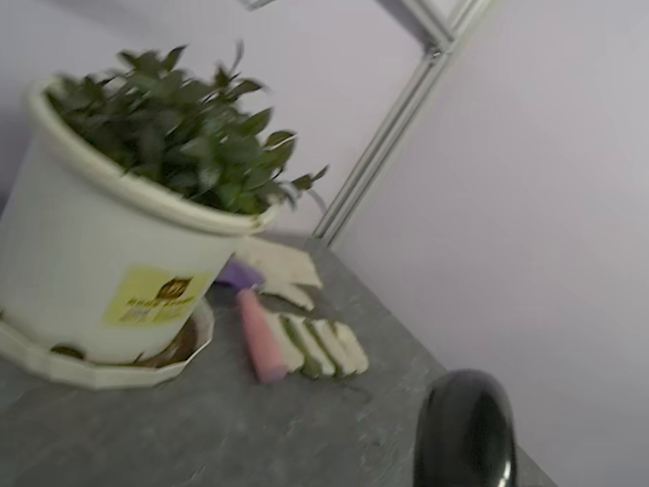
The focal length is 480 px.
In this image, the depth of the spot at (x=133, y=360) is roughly 40.4 cm.
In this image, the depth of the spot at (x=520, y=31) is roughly 74.2 cm.
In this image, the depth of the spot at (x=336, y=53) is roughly 69.5 cm.
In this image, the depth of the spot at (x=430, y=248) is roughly 80.3 cm.
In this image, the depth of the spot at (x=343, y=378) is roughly 54.4 cm.
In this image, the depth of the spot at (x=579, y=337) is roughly 64.8 cm.
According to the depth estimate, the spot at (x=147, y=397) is 39.5 cm from the camera.
